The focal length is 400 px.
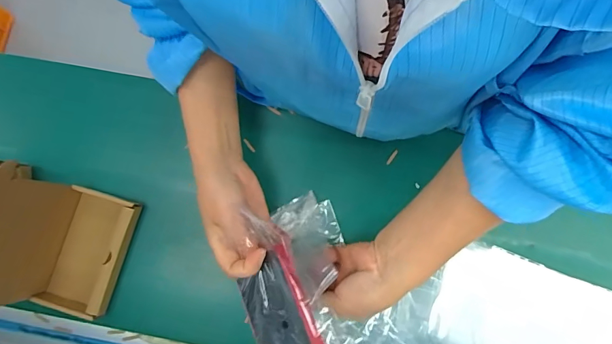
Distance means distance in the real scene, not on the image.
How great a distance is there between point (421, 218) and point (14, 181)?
39.2 centimetres

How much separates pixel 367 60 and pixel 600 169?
168mm

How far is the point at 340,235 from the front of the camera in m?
0.479

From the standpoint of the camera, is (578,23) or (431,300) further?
(431,300)

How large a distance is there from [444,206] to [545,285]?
0.221m

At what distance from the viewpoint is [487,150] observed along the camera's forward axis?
291 mm

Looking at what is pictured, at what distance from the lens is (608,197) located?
255mm

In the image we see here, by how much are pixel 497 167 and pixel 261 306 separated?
23.7 centimetres

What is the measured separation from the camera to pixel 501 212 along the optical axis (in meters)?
0.309

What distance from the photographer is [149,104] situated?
1.160 metres

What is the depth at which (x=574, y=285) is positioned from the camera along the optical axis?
458mm

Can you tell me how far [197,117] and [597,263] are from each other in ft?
1.593

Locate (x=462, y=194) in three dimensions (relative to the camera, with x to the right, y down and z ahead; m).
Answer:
(0.126, 0.017, 0.325)

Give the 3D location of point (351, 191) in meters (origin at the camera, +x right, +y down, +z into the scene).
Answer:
(0.055, 0.022, 0.486)

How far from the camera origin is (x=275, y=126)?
1.621ft

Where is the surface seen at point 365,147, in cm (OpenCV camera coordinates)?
(7.2, -3.1, 48.9)

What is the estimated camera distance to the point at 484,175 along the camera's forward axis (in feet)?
0.989

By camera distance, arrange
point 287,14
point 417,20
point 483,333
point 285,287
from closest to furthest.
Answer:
point 417,20 < point 287,14 < point 285,287 < point 483,333

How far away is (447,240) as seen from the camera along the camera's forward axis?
1.111ft

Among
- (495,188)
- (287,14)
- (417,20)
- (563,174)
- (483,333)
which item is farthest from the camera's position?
(483,333)

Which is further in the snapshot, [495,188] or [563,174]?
[495,188]

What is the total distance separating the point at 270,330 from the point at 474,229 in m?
0.200

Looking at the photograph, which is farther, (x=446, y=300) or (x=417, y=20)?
(x=446, y=300)
